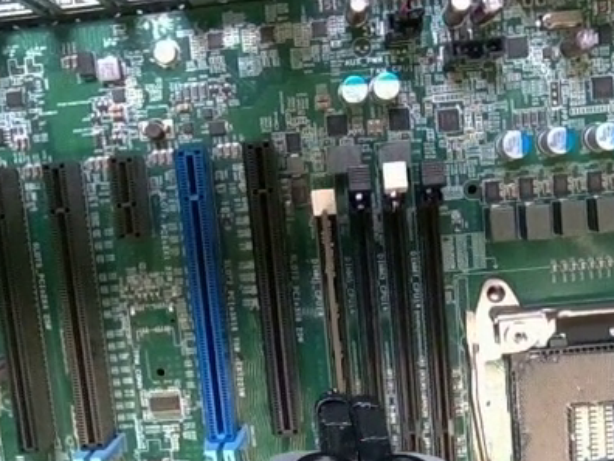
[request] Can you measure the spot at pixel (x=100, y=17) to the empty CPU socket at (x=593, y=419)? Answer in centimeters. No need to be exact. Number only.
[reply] 20
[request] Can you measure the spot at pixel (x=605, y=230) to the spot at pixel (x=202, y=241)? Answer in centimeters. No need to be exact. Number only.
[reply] 12
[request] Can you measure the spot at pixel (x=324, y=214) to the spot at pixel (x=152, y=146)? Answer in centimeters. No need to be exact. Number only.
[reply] 6
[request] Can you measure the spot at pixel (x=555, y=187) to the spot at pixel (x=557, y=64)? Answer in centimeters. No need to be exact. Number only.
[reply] 4
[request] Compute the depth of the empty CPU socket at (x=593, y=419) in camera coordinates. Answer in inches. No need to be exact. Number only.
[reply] 7
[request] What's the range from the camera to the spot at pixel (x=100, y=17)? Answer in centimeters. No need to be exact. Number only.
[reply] 19
